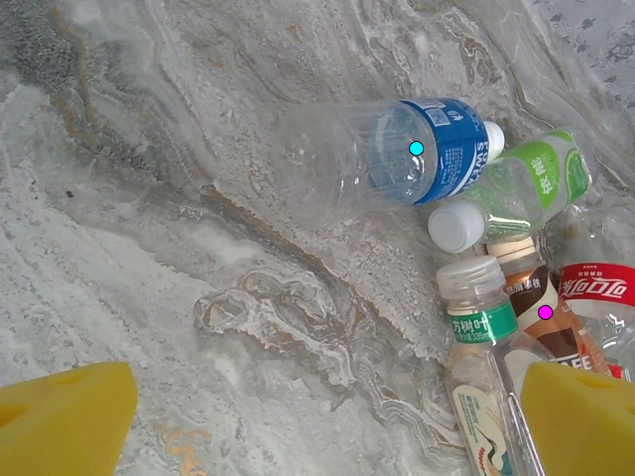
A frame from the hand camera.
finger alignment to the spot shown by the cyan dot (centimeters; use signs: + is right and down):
(4.6, -2.7)
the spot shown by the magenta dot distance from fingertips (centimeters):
23.8
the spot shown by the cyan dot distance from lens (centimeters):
20.3
